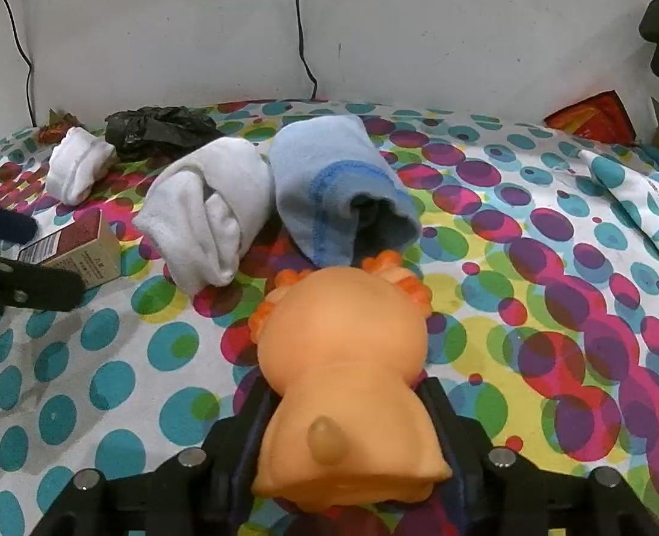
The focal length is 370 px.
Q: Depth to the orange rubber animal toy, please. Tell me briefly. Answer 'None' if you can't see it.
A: 92 mm from the camera.
